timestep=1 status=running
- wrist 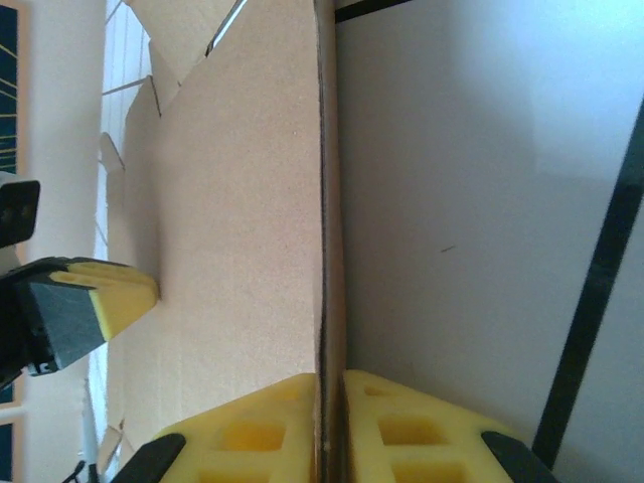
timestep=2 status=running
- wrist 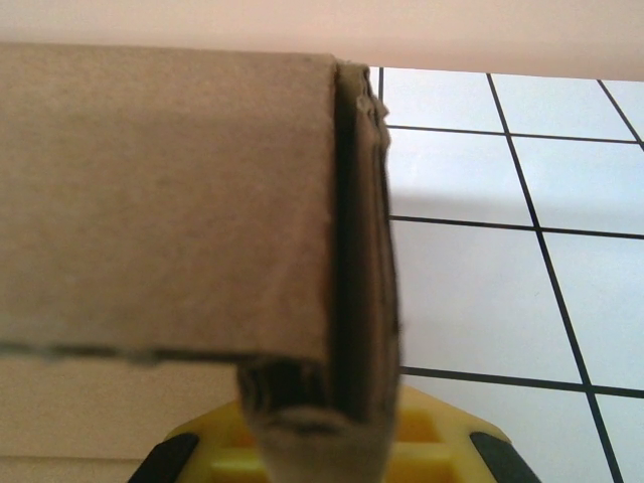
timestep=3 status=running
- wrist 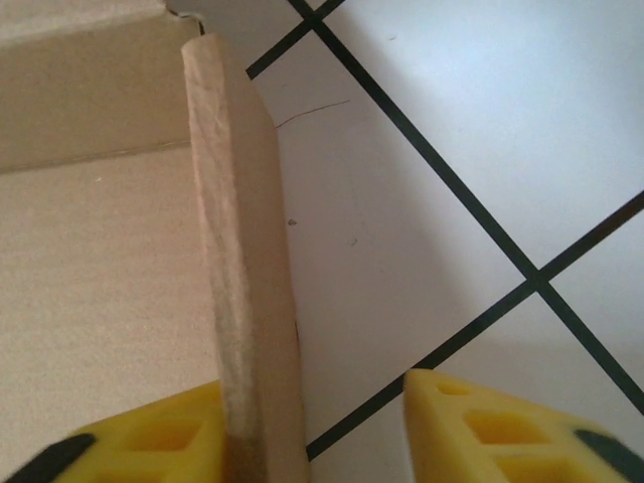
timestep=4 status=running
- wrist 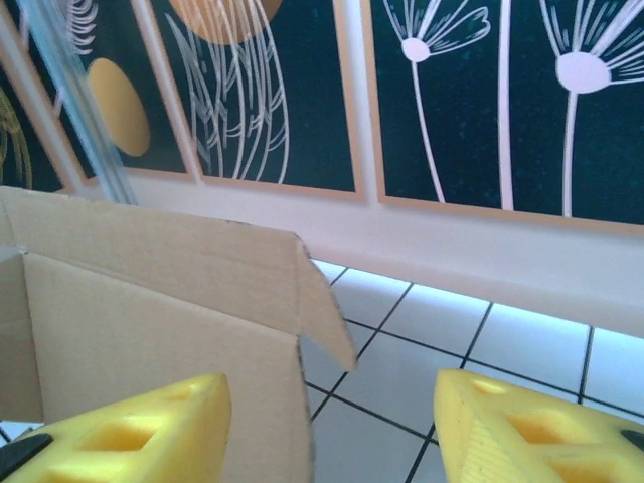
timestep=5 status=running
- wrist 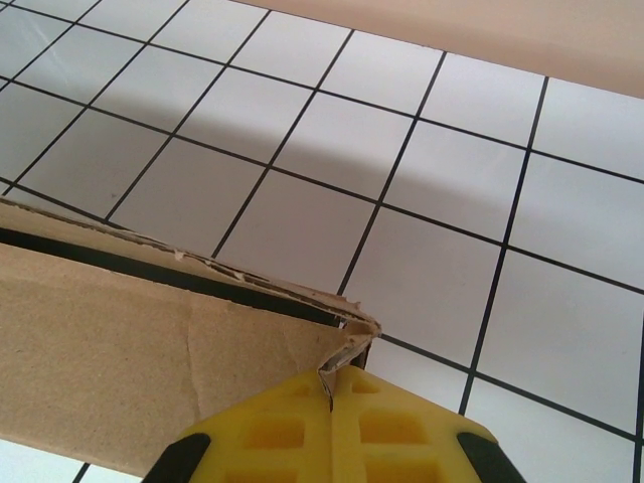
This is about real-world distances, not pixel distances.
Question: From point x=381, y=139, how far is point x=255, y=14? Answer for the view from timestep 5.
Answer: 8.9 inches.

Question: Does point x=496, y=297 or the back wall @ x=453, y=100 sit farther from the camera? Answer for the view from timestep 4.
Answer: Point x=496, y=297.

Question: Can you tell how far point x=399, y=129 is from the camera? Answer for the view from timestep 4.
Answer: 17.5 inches.

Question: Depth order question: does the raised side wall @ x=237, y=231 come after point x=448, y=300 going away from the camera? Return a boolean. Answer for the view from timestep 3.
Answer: False

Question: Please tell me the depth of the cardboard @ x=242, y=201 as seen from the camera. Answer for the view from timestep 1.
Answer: 6.7 inches.

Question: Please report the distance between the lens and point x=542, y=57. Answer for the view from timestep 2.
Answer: 14.5 inches.

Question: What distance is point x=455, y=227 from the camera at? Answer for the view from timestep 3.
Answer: 4.4 inches.

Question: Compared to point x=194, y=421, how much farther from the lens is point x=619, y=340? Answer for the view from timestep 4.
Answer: 12.5 inches.

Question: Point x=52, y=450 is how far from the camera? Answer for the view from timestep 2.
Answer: 6.5 inches.

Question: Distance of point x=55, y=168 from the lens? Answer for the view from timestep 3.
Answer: 5.0 inches.

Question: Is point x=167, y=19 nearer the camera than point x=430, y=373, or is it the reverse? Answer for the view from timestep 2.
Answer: Point x=430, y=373.

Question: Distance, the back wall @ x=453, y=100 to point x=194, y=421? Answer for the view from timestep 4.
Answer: 15.9 inches.

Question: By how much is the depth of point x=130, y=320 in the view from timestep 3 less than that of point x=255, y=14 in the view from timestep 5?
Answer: 12.5 inches.

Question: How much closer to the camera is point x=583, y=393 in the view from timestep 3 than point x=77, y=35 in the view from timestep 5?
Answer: 13.0 inches.

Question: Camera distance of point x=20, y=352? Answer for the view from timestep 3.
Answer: 5.0 inches.

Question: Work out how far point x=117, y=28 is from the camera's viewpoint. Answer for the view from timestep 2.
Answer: 15.3 inches.

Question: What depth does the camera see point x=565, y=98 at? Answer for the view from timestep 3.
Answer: 4.3 inches.

